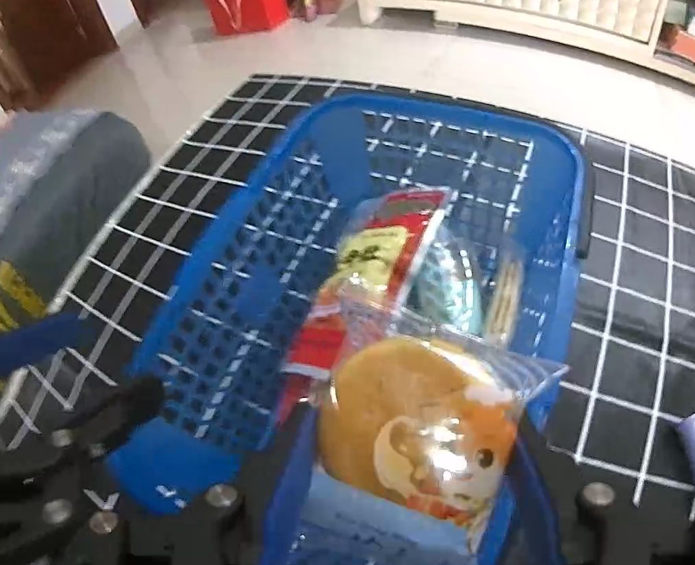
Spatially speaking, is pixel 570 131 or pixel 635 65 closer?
pixel 570 131

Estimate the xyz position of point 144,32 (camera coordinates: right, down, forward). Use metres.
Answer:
(-1.445, -1.689, 2.270)

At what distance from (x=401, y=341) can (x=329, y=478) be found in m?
0.04

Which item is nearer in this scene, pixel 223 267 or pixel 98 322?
pixel 223 267

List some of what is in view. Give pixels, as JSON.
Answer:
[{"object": "clear wrapper", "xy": [414, 416]}]

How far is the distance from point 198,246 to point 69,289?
1.029 ft

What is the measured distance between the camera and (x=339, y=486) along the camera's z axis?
0.10 meters

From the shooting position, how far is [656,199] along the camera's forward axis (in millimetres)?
320

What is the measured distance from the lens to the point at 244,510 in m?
0.07

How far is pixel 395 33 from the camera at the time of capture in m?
1.44

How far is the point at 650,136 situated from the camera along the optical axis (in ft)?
3.10

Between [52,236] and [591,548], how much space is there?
769mm

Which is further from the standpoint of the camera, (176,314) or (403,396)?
(176,314)

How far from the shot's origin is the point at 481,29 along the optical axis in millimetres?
1373

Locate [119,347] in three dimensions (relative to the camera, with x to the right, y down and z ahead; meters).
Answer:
(-0.214, 0.056, 0.348)

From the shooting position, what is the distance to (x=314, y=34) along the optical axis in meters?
1.57

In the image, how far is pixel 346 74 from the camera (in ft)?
4.34

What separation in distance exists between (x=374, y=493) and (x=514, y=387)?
4.6cm
